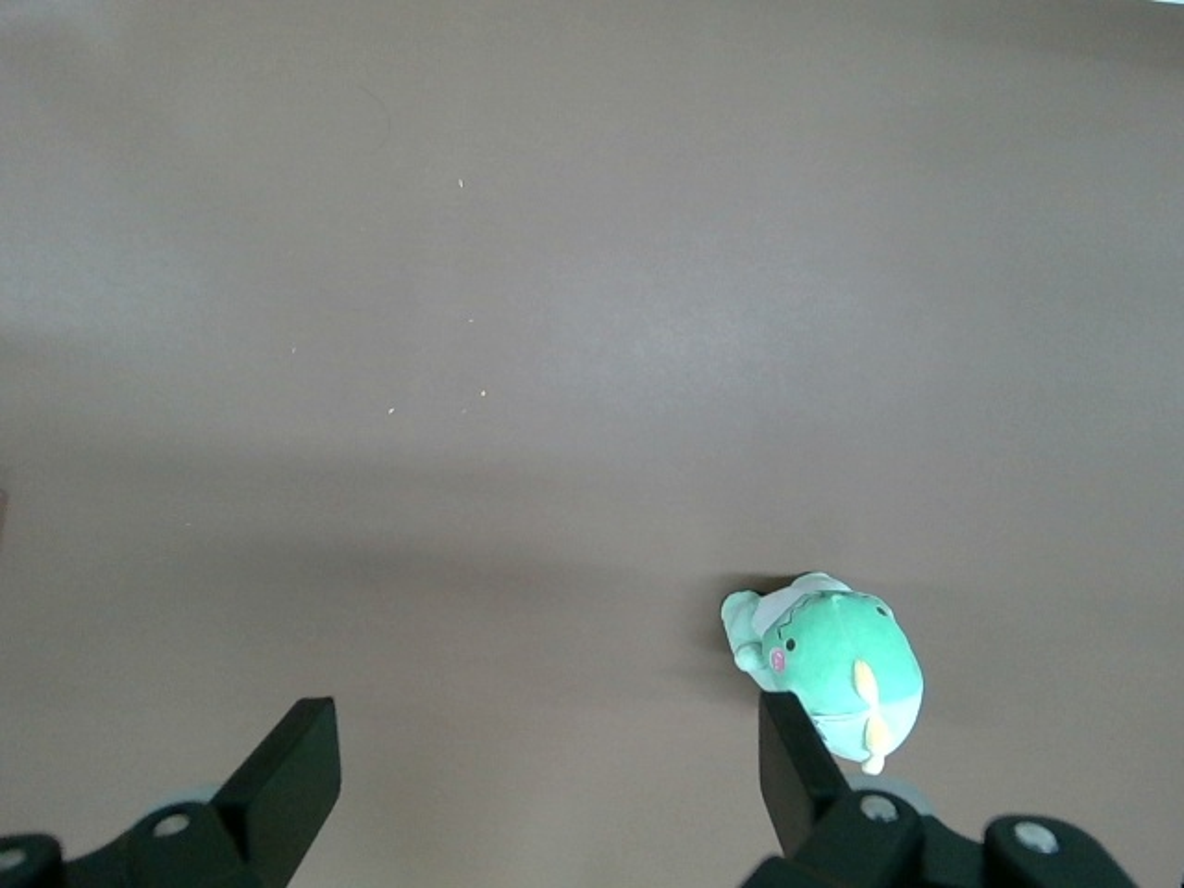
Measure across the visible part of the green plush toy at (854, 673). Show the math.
True span ≈ 14.6 cm
Endpoints: (768, 596), (912, 725)
Span in pixels = √((912 - 768)² + (725 - 596)²) = 193 px
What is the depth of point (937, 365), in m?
0.629
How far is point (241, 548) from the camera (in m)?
0.630
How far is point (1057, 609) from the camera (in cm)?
65.2
